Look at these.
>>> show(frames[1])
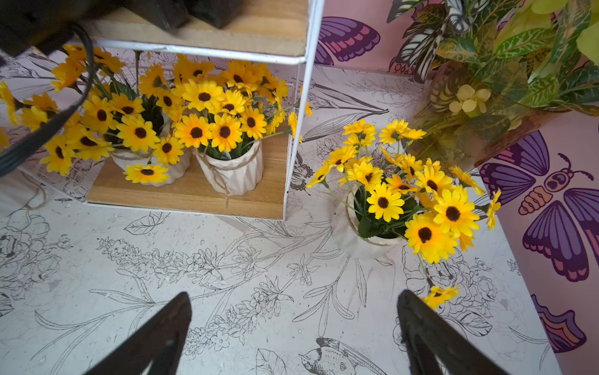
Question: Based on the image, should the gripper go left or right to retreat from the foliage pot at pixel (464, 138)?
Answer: left

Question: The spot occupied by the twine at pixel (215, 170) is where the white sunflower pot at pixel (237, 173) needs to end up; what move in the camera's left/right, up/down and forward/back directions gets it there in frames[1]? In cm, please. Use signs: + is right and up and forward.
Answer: [-2.7, 0.4, -1.0]

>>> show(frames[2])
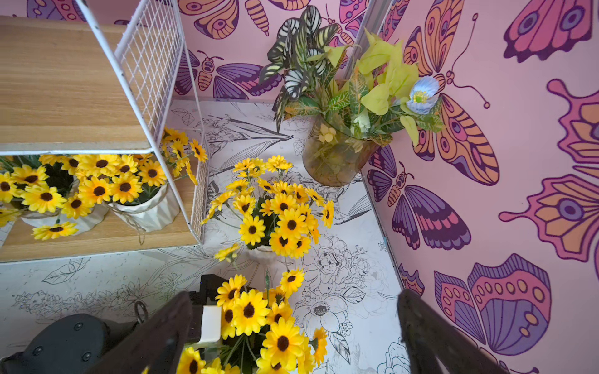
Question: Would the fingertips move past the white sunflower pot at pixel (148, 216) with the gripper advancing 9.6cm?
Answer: no

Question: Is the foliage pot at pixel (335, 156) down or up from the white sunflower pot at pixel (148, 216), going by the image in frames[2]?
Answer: up

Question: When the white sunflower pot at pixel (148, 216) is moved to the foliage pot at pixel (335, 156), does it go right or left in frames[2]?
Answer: right

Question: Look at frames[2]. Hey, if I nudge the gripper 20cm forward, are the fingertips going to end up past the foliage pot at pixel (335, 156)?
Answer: no

